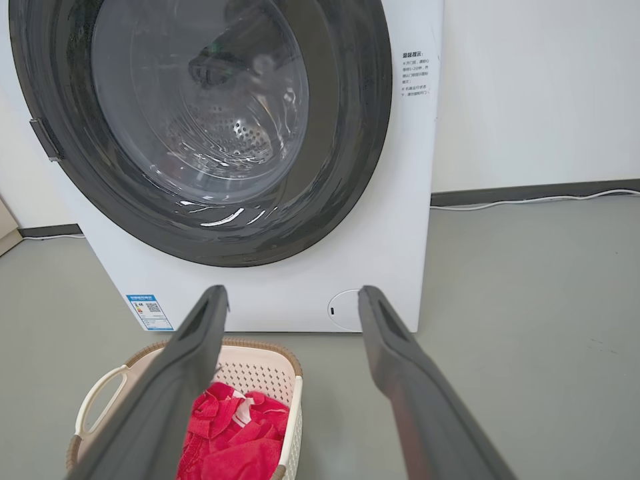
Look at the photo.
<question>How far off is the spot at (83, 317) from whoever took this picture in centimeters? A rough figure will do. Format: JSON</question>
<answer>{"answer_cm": 85}</answer>
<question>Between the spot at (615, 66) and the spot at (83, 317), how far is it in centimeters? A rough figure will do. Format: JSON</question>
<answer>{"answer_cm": 157}</answer>
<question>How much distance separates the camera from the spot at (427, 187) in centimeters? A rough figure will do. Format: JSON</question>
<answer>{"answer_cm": 50}</answer>
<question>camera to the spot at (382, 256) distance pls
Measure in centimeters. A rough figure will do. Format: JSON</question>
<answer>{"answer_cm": 57}</answer>
